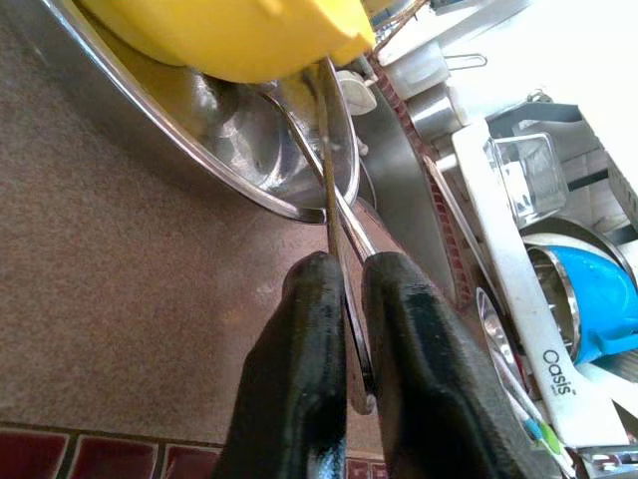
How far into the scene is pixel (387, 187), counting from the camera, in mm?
628 mm
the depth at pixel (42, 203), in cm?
8.4 cm
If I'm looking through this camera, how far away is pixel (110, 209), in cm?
9.8 cm
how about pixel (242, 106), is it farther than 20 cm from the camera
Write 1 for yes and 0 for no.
0
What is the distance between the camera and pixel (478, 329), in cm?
36.1 cm
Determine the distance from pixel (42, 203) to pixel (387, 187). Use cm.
57.2 cm
